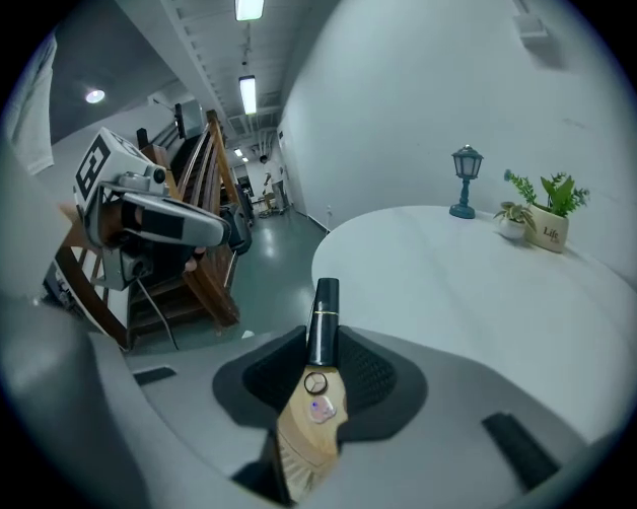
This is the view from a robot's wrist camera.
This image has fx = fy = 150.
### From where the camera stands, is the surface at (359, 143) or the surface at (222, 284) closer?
surface at (359, 143)

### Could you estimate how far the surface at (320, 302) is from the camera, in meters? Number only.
0.124

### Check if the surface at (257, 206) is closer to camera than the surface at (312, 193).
No

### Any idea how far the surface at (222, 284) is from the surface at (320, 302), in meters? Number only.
1.219

